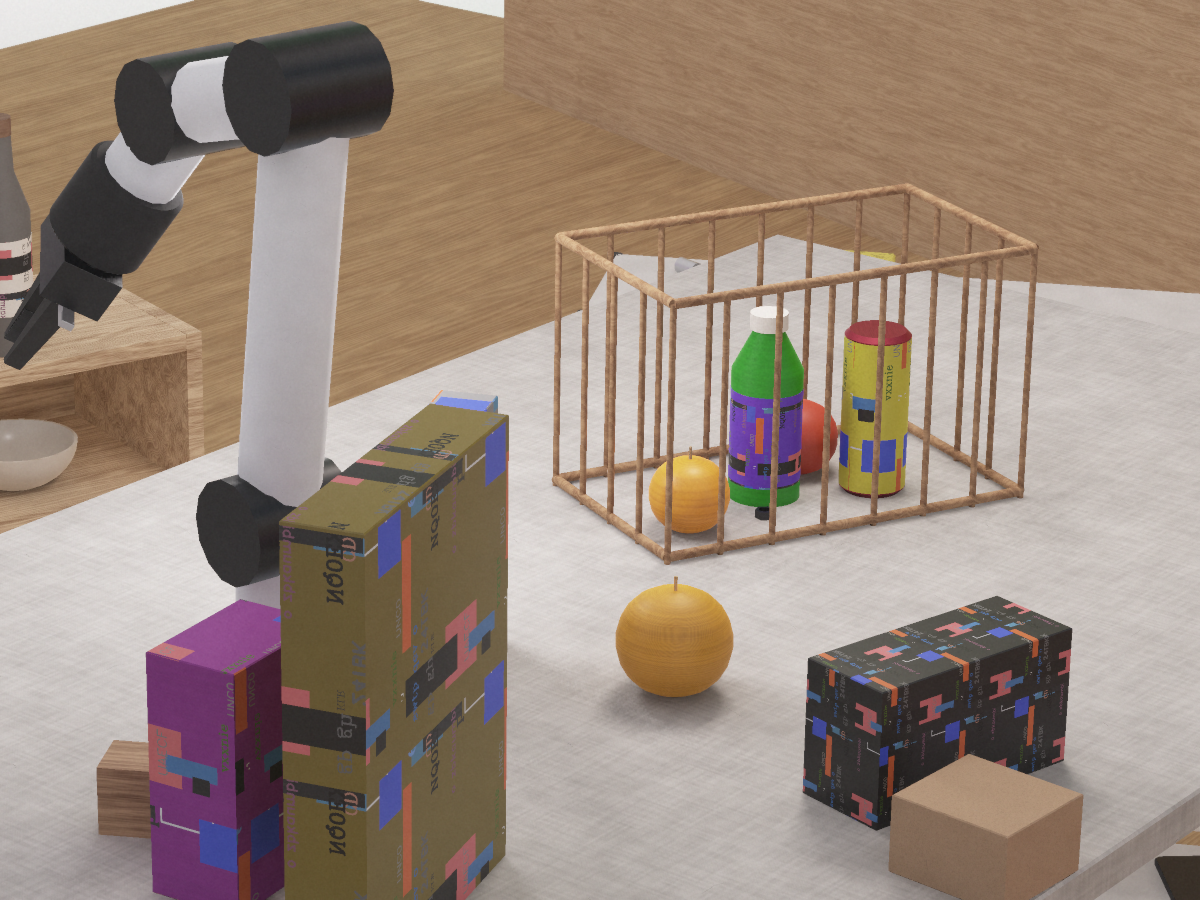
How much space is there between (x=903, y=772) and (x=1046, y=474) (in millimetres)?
660

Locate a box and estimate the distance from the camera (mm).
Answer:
(934, 704), 2353 mm

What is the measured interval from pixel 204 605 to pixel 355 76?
569 millimetres

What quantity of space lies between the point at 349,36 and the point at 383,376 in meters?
3.68

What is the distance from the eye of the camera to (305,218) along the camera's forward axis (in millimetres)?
2279

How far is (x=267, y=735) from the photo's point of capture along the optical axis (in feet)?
7.27

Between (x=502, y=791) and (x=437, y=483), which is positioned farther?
(x=502, y=791)

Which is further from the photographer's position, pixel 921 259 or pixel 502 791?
pixel 921 259

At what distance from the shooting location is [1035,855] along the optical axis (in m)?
2.26

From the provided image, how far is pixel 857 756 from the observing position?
7.712ft

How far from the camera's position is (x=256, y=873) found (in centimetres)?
223.5

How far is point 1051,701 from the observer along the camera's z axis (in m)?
2.43

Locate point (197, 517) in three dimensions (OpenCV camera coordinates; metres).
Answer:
(-0.264, 0.044, 2.404)

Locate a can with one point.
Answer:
(864, 408)

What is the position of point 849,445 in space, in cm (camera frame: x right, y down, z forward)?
(19.7, -0.4, 289.7)

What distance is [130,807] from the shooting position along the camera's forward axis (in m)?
2.32

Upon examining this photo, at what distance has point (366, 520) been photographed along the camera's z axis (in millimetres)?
2042

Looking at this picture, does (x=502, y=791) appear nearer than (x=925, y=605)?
Yes

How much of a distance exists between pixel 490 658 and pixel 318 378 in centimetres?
23.1
